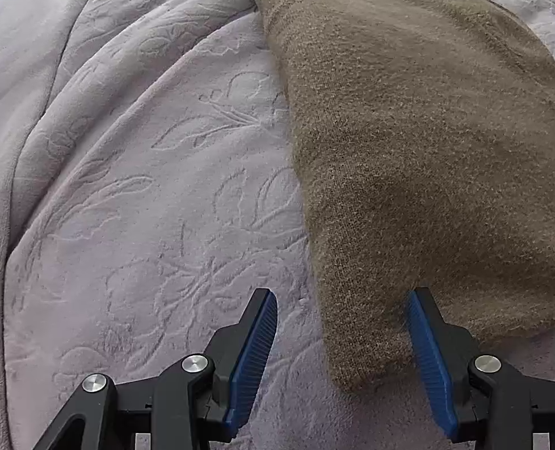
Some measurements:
lens-to-brown knit sweater @ (429,136) distance: 13.6 cm
measured distance the lilac bed blanket @ (111,159) to the brown knit sweater @ (429,136): 16.1 cm
camera range to the surface at (276,358): 13.1 cm
the surface at (407,262) camera distance: 12.0 cm
